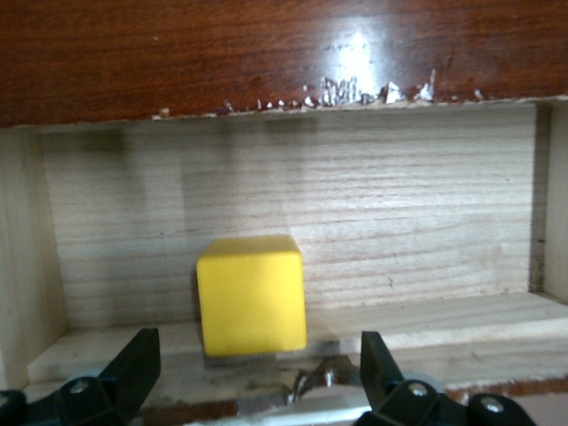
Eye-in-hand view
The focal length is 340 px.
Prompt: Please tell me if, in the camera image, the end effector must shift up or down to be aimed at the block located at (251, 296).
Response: I'd say up.

